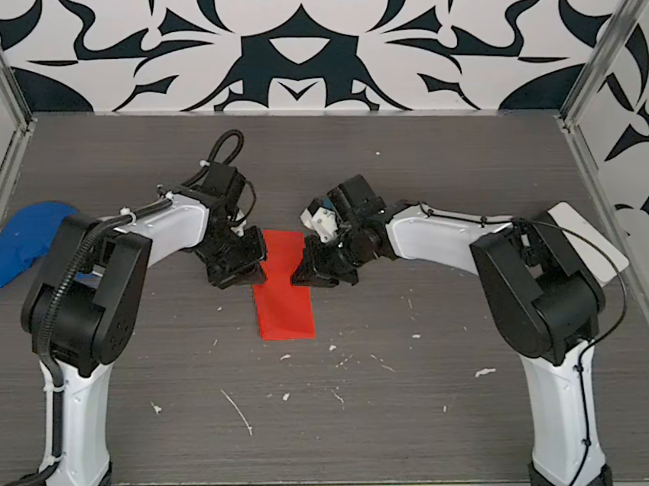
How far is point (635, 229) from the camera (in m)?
1.09
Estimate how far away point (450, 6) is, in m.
1.10
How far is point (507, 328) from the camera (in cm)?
58.7
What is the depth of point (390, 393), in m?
0.87
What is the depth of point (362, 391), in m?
0.87
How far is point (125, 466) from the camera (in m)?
0.81
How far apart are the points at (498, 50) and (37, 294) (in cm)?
100.4
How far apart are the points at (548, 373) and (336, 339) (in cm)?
38.9
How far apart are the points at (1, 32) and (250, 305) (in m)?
0.72
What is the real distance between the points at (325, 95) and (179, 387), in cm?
67.5
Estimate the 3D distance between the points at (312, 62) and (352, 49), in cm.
8.6
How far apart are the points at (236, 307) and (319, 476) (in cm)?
28.0
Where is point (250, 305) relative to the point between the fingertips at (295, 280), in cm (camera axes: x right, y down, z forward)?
-7.6, 3.4, -3.3
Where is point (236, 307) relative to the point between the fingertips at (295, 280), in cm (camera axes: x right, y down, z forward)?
-9.8, 3.7, -3.7
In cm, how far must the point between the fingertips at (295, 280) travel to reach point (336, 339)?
12.3
